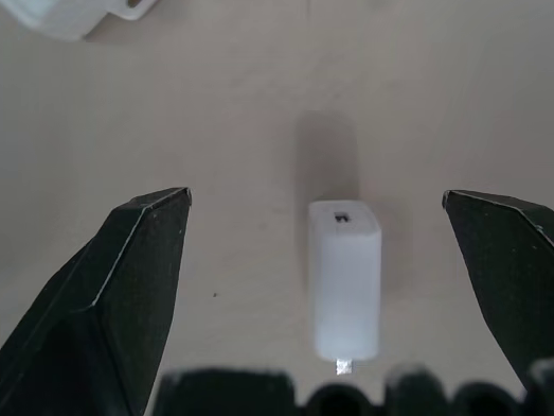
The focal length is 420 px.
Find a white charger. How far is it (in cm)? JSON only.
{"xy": [344, 278], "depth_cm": 13.9}
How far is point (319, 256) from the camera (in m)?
0.142
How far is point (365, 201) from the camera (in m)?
0.162
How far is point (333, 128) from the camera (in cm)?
15.8
